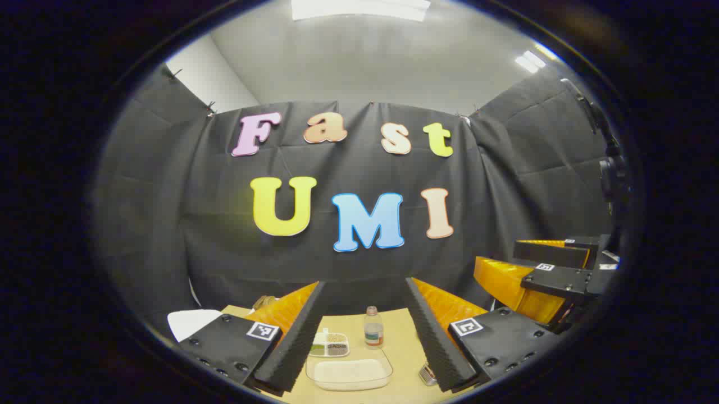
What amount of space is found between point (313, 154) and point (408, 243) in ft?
2.473

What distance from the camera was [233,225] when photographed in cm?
77.4

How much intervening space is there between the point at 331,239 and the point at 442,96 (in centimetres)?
264.4

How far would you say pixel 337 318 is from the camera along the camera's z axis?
71.2 centimetres

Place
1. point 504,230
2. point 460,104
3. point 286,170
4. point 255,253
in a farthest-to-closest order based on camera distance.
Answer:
point 460,104 > point 286,170 > point 255,253 > point 504,230

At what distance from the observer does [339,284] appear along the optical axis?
0.840 m

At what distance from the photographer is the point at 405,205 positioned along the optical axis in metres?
0.942

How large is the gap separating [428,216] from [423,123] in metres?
0.699

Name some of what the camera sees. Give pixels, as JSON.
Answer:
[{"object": "ceiling light panel", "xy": [360, 8]}]

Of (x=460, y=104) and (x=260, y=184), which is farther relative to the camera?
(x=460, y=104)

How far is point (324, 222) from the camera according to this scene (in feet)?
2.893

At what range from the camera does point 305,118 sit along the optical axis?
958 mm

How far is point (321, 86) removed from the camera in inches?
79.22

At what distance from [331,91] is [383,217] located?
2354 millimetres

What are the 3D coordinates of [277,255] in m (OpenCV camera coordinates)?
(-0.423, 0.294, 0.803)

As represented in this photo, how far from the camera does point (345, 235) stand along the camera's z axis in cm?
88.4

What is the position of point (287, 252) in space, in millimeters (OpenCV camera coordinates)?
(-372, 273, 818)

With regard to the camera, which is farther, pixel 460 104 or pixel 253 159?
pixel 460 104
